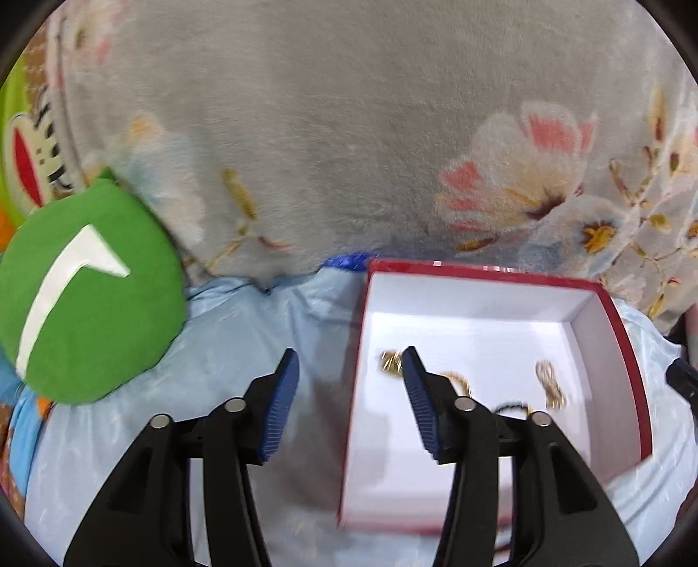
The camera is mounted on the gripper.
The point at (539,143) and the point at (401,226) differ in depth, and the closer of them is the point at (539,143).
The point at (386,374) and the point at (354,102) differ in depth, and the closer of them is the point at (354,102).
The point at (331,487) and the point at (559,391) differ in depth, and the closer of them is the point at (331,487).
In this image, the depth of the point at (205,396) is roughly 24.7 cm.
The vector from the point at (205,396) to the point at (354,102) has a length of 32.9 cm.
